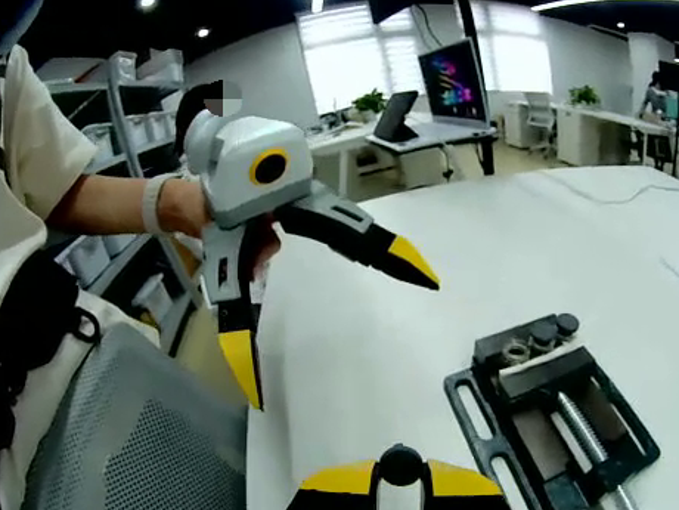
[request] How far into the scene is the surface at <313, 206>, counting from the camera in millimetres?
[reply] approx. 242 mm
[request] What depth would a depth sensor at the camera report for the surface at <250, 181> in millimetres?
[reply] approx. 194 mm
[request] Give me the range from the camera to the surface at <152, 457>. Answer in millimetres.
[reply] approx. 181 mm
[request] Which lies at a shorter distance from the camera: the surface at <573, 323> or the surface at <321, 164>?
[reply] the surface at <573, 323>
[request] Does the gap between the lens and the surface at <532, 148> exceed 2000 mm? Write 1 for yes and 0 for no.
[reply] 1
